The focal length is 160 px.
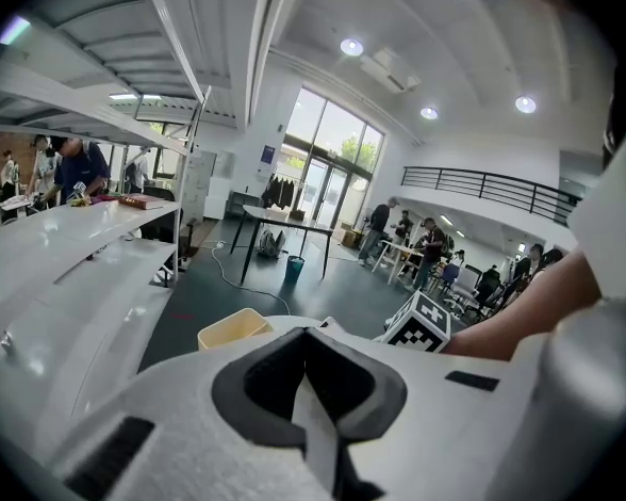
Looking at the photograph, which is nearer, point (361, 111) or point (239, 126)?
point (239, 126)

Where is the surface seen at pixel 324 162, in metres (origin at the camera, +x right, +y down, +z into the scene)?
(0.383, -2.798, 4.741)

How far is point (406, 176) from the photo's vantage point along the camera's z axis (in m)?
5.68

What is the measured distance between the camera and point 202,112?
8.895 feet

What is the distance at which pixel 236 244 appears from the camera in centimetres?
247.7

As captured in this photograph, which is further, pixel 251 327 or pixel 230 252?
pixel 230 252

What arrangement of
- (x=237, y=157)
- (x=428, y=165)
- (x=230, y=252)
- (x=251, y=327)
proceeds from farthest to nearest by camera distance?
1. (x=428, y=165)
2. (x=237, y=157)
3. (x=230, y=252)
4. (x=251, y=327)

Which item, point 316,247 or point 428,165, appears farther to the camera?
point 428,165

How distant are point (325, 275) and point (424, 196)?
499.4cm

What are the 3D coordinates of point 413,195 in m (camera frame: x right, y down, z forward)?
(3.746, -2.013, 5.312)

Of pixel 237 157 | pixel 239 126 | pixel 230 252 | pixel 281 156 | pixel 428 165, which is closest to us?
pixel 230 252

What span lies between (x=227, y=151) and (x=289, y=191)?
1946 millimetres

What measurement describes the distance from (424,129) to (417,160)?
1.33 metres

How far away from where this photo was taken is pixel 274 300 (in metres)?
1.55

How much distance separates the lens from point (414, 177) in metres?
5.33

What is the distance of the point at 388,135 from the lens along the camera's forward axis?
16.440ft

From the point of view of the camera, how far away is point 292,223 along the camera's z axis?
1743 mm

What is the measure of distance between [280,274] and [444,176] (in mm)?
6011

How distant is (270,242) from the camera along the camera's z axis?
7.977 ft

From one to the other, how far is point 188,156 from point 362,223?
5.64 meters

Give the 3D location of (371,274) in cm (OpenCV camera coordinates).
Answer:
(120.7, 49.7, 324.4)

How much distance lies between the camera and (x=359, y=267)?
347.0 cm

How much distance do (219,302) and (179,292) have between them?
38.1 centimetres
